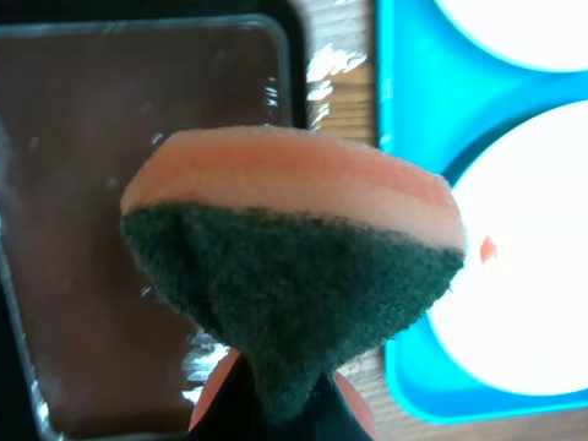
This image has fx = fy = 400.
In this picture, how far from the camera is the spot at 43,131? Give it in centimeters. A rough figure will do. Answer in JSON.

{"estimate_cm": 21}

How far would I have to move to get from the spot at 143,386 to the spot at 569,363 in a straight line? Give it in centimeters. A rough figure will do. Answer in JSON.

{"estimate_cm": 29}

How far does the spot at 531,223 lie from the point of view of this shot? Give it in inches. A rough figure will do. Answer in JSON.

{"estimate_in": 10}

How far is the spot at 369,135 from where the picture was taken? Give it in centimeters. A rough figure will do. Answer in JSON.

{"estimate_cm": 24}

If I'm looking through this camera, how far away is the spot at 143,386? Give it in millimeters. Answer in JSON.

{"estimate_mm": 255}

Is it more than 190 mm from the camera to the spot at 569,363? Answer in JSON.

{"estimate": true}

